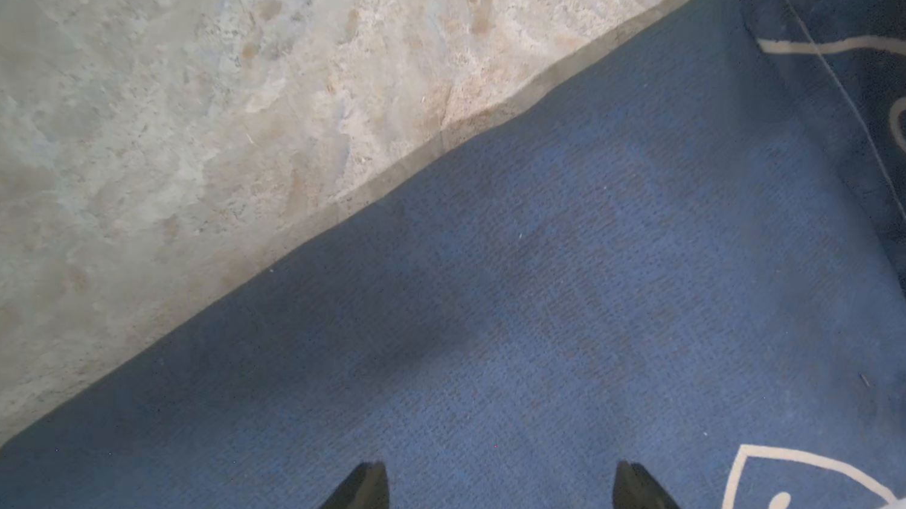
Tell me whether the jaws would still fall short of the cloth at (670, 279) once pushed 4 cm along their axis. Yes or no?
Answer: yes
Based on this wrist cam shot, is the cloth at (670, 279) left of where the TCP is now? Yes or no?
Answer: no
